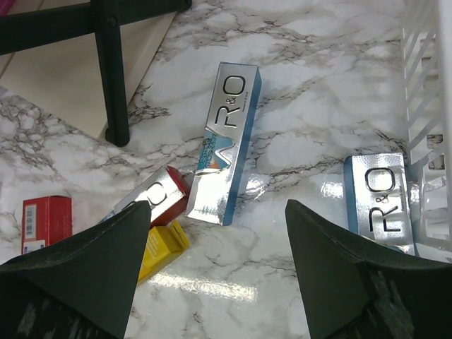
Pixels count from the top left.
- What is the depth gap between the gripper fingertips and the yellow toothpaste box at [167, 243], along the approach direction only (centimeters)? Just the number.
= 6.4
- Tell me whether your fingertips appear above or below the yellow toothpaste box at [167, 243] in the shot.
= above
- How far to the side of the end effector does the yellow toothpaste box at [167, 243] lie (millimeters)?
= left by 65
